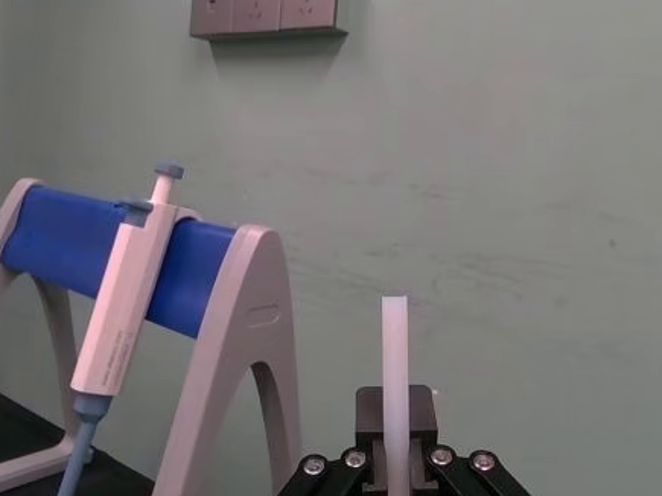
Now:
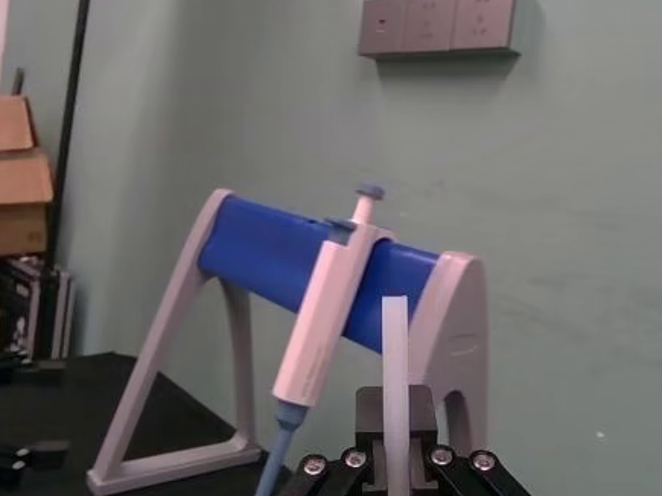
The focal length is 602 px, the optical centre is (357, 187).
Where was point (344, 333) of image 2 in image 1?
[148, 317]
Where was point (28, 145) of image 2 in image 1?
out of view
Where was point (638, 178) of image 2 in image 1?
[456, 149]
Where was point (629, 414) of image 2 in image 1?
[458, 370]
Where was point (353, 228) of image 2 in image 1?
[150, 209]
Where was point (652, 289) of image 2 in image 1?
[472, 252]
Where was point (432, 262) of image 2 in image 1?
[230, 237]
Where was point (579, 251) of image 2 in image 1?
[408, 222]
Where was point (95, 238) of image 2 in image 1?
out of view
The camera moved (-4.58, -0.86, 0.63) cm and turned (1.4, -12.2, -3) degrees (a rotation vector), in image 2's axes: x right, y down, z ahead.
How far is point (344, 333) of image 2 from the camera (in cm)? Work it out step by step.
In image 1: (148, 317)
Lens distortion: small
With the camera's turn undone = (148, 317) rotated by (-1.4, 12.2, 3) degrees = (276, 318)
Disparity in x = 276 - 344 = -68 px
Pixels from centre = 276 - 357 = -81 px
Depth = (focal length × move right - pixels from centre × move ahead) / disparity = (602 × (-4.58) - (-81) × 0.63) / (-68) = (-2757.16 - (-51.03)) / (-68) = -2706.13 / (-68) = 39.8 cm
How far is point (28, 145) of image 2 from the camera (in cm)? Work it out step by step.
In image 1: out of view, so can't triangulate
Depth by eye ≈ 167.6 cm
